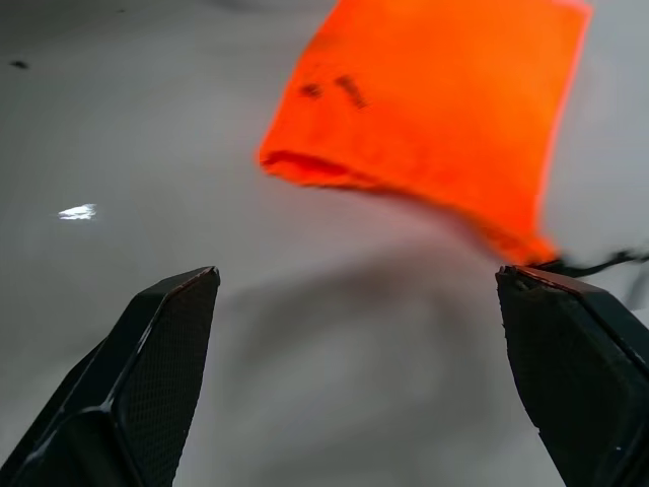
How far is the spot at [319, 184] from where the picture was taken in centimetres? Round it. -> 18
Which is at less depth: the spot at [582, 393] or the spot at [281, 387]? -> spot at [582, 393]
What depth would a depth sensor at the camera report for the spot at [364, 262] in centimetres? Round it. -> 16
